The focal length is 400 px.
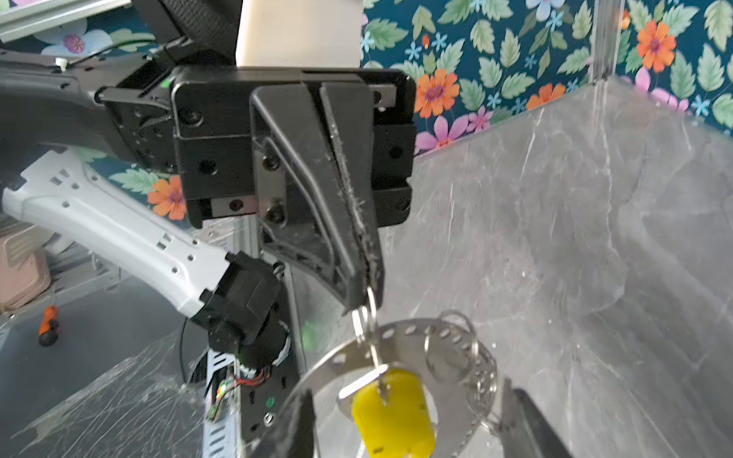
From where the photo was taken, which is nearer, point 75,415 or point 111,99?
point 111,99

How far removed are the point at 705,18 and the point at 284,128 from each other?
2.486 feet

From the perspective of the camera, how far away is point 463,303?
53.0 centimetres

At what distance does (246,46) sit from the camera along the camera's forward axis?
0.499 ft

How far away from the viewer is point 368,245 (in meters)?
0.114

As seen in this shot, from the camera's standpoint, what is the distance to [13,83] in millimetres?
268

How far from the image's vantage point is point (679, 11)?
59.4cm

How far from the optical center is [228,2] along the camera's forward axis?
7.72 inches

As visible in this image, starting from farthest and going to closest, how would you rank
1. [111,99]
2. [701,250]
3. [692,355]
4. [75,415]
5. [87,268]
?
[87,268] > [75,415] > [701,250] > [692,355] > [111,99]

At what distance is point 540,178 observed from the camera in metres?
0.630

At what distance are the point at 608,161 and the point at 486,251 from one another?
0.858 feet

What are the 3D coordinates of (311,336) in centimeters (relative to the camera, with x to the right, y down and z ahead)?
(-6.9, 13.2, 56.7)

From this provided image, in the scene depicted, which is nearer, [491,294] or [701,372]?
[701,372]

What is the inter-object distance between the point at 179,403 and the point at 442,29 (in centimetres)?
66.7

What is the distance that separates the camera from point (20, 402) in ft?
2.053

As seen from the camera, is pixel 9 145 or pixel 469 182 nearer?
pixel 9 145

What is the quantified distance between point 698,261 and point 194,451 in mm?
635

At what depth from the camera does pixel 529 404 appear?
8.0cm

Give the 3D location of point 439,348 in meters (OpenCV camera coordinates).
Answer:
(0.023, 0.033, 0.125)

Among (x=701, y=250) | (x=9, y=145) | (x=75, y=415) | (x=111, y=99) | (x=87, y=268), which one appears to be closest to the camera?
(x=111, y=99)

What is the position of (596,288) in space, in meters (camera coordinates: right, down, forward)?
(0.289, 0.068, 0.487)

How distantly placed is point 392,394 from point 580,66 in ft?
2.976

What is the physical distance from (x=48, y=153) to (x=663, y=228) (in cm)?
70.6
